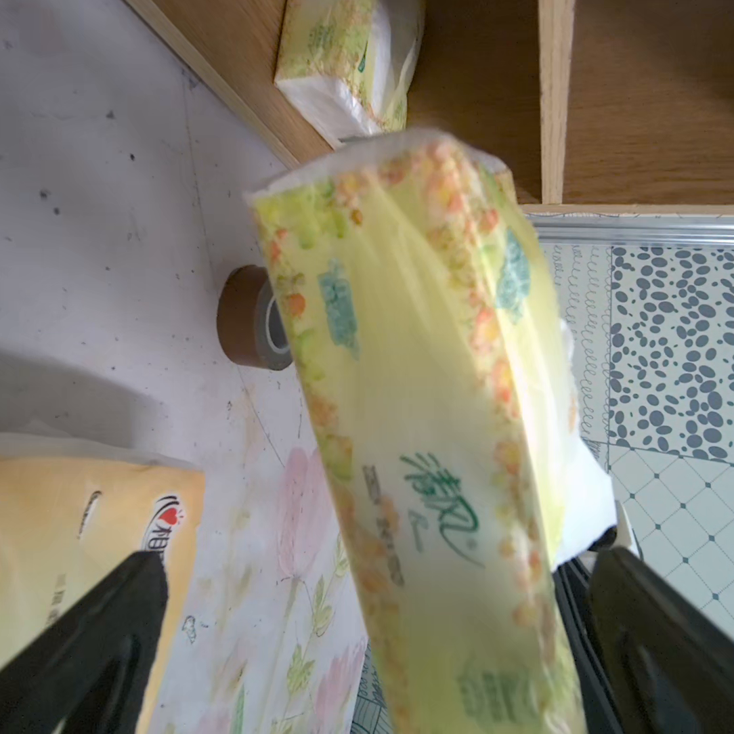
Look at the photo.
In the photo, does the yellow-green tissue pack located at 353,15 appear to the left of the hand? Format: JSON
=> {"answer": true}
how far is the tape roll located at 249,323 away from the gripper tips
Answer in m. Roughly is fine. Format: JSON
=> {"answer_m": 0.17}
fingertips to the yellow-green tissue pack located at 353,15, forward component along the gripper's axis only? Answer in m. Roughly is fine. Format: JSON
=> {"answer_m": 0.21}
